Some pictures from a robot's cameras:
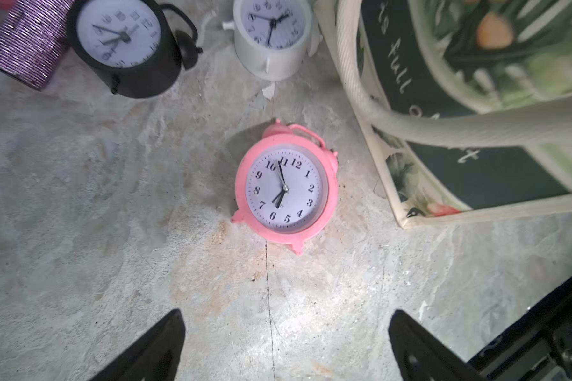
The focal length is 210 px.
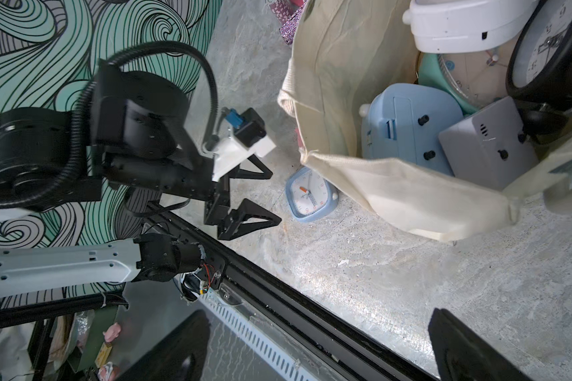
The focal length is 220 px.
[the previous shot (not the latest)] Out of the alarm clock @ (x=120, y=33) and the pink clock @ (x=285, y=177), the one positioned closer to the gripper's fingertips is the pink clock.
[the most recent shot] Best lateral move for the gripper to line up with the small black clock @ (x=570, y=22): right.
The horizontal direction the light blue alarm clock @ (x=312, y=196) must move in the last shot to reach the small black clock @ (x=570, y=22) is right.
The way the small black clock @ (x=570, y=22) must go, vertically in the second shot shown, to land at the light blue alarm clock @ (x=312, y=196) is down.
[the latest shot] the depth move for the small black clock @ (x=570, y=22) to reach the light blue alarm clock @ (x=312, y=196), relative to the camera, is farther
